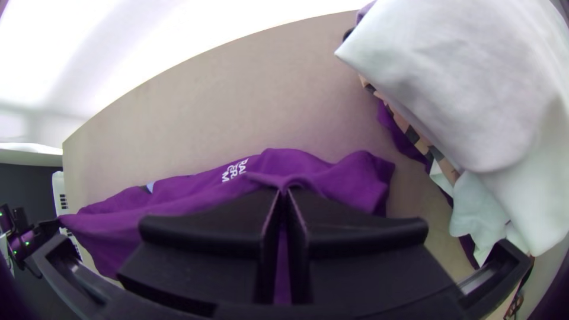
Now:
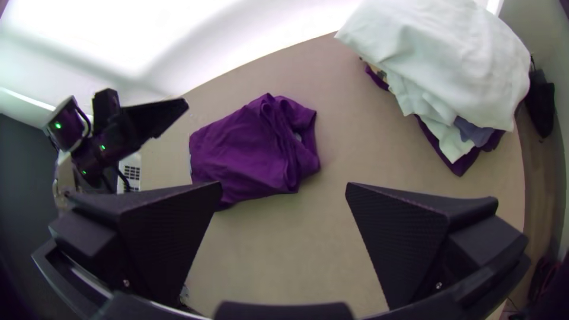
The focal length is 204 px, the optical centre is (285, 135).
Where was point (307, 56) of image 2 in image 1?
[249, 67]
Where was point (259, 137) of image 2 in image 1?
hidden
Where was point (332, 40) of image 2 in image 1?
[302, 34]
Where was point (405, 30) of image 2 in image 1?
[553, 108]
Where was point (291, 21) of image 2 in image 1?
out of view
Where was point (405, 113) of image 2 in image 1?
[455, 234]
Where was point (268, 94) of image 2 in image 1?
[165, 186]
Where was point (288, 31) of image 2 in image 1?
[218, 16]
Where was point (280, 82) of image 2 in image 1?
[198, 122]
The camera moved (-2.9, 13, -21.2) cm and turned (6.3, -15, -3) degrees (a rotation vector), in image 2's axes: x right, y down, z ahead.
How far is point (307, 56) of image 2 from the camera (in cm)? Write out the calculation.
In image 1: (249, 67)
Lens distortion: too large to triangulate
Depth ≈ 43.9 cm
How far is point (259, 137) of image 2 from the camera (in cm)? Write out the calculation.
In image 1: hidden, so can't triangulate
Depth ≈ 37.7 cm
